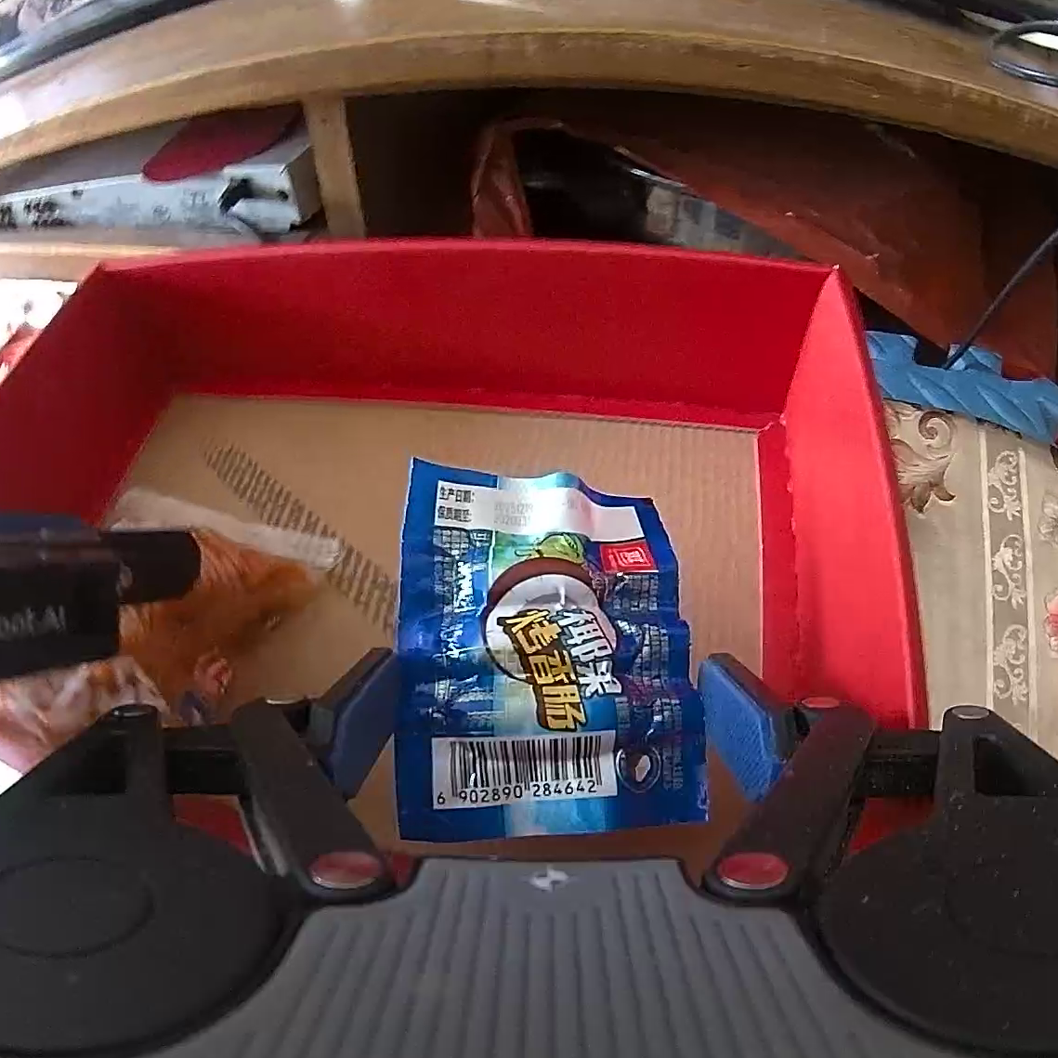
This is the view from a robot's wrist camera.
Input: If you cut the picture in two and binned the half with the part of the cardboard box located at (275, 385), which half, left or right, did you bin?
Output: left
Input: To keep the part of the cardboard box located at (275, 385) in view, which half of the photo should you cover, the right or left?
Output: right
